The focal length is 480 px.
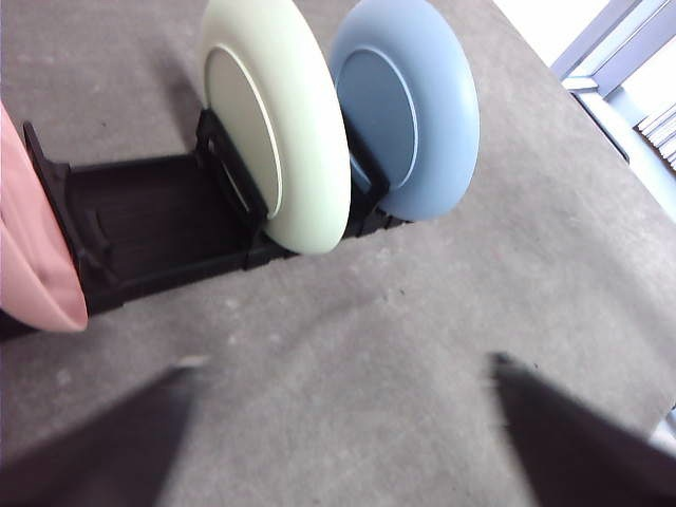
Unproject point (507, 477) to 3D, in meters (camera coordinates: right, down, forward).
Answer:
(0.139, 0.192, 0.414)

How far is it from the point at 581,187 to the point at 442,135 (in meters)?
0.490

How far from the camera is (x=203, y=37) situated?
1.118 ft

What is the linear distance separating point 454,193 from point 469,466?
22.9 centimetres

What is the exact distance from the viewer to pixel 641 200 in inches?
32.41

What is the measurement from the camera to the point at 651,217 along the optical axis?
80.7cm

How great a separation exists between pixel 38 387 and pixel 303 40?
0.866ft

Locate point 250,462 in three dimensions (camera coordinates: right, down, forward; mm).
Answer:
(-65, 143, 331)

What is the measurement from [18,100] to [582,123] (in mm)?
858

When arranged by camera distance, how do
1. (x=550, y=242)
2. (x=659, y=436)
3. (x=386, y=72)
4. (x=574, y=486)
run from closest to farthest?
(x=574, y=486), (x=386, y=72), (x=659, y=436), (x=550, y=242)

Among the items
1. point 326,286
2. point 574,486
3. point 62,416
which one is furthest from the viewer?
point 326,286

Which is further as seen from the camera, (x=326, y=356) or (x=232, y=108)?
(x=326, y=356)

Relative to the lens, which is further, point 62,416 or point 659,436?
point 659,436

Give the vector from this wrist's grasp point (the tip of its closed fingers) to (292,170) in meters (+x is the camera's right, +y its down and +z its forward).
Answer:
(-0.033, -0.080, 0.164)

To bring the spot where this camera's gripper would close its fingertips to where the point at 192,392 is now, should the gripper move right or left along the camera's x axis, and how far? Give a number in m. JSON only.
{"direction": "left", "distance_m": 0.039}

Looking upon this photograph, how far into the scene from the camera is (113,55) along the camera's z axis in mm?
468

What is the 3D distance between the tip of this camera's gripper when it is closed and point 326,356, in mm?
282

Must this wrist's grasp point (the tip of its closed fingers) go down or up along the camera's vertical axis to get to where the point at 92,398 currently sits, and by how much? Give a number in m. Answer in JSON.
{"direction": "down", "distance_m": 0.063}

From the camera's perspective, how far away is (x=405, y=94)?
1.214 feet

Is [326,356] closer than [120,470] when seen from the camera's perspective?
No

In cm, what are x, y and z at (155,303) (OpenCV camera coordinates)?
(-14.2, 3.7, 36.0)

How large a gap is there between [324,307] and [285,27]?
237mm

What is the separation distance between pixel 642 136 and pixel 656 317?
313.0 centimetres

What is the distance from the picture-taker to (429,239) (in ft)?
1.757

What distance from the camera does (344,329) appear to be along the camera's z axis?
0.421m

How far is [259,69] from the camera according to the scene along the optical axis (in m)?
0.274

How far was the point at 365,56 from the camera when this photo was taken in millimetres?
400
